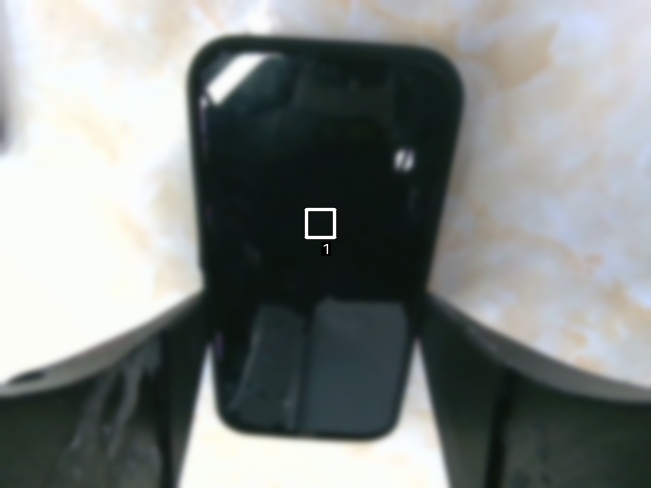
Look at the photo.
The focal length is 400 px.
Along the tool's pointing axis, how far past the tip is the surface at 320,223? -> Roughly 0.009 metres.
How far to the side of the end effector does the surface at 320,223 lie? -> 0.002 metres right to line up with the surface at 320,223.
